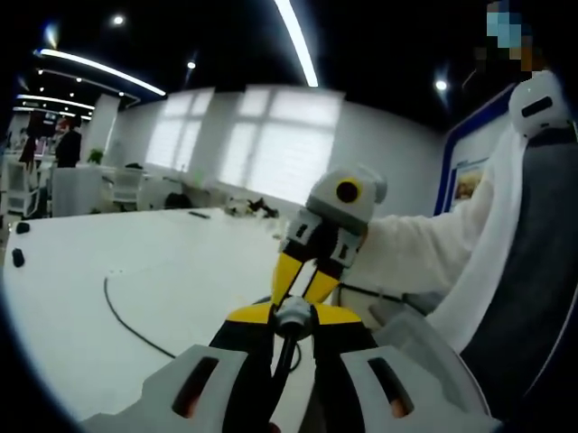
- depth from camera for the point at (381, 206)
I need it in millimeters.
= 2274
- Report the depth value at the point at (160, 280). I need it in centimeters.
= 45.2
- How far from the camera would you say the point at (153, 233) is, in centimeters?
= 74.2
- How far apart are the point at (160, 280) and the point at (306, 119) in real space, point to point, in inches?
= 101.5
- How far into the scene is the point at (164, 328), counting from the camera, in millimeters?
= 299
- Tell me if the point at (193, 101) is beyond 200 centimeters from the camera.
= Yes
